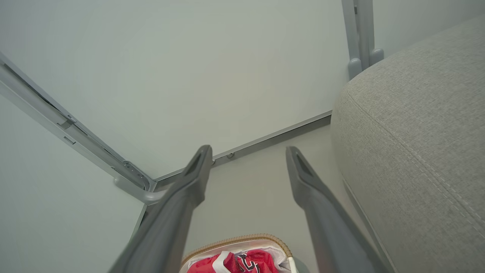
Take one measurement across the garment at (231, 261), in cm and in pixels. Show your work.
Physical size ~ 16.1 cm
Edge pixels: (199, 261), (273, 261)
Size in pixels = 273 - 199 = 74 px
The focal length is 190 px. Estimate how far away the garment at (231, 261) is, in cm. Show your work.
Distance from the camera = focal length * physical size / size in pixels = 190 * 16.1 / 74 = 41.3 cm
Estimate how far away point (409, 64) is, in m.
0.274
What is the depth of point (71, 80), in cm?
57.1
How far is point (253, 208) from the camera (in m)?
0.626
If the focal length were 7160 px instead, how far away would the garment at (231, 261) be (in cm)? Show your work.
Distance from the camera = focal length * physical size / size in pixels = 7160 * 16.1 / 74 = 1557.8 cm
